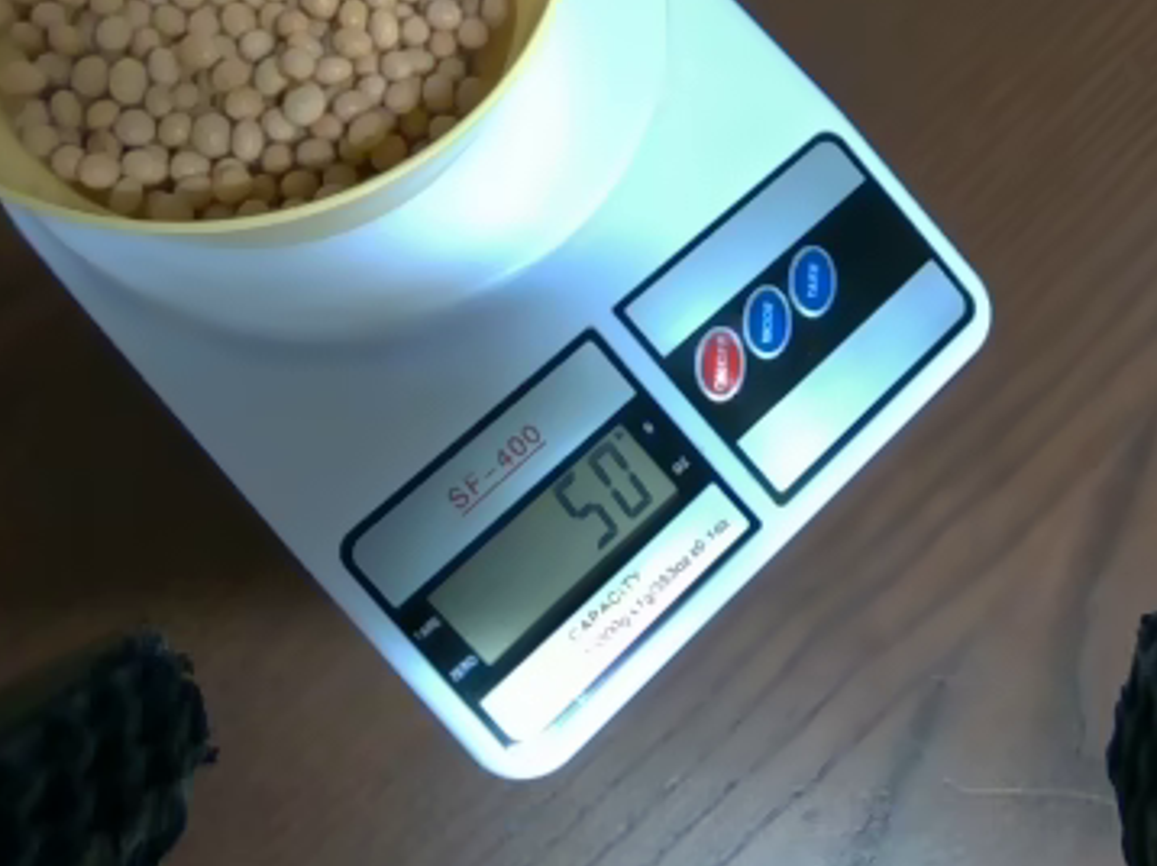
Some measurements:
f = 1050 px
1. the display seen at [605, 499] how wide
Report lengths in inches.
0.7 in
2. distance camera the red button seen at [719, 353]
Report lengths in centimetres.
22.8 cm
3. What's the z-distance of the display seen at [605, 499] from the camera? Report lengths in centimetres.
21.7 cm
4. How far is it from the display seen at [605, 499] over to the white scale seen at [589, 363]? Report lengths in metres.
0.028 m
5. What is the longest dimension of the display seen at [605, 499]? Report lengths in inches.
2.0 in
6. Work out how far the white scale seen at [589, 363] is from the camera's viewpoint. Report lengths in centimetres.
22.1 cm
